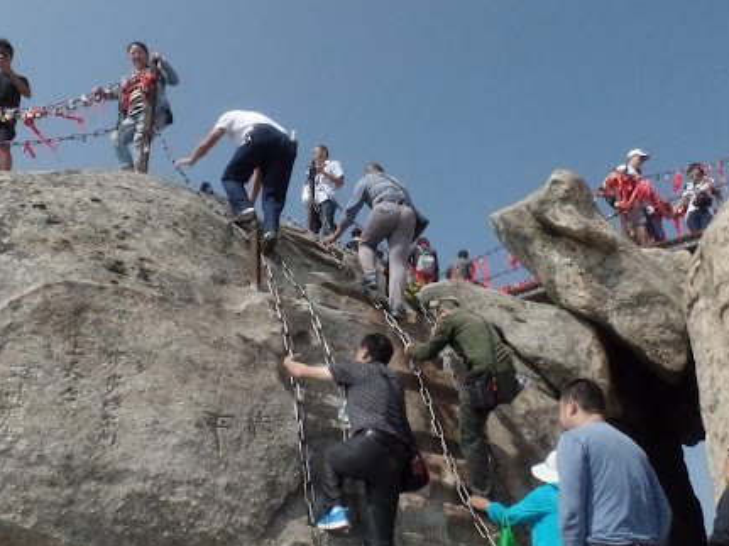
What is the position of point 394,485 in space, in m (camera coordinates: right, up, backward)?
(0.20, -1.43, -5.97)

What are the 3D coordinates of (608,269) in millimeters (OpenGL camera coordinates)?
(2735, 37, -10032)

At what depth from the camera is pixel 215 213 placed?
8.78 m

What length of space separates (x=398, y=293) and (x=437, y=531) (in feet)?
9.85

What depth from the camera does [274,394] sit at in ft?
22.5

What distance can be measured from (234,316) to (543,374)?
12.7 ft

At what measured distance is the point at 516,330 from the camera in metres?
9.84

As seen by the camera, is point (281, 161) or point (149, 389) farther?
point (281, 161)

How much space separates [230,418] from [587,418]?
2.62 meters

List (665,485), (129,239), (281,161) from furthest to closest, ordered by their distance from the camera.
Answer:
1. (665,485)
2. (281,161)
3. (129,239)

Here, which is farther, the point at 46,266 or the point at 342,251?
the point at 342,251

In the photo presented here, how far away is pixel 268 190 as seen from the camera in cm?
891

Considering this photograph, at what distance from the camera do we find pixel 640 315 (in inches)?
384

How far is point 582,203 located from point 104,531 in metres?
6.84

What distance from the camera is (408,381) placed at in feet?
27.5

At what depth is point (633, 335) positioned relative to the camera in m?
9.73

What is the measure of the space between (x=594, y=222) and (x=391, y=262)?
2.57m

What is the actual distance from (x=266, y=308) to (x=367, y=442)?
201cm

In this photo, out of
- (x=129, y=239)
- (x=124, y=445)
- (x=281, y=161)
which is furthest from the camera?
(x=281, y=161)

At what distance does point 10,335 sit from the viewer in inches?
245

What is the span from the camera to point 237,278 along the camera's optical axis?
791 centimetres

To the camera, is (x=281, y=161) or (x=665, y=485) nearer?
(x=281, y=161)

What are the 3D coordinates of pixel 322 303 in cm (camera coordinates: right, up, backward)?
(-40, -29, -857)
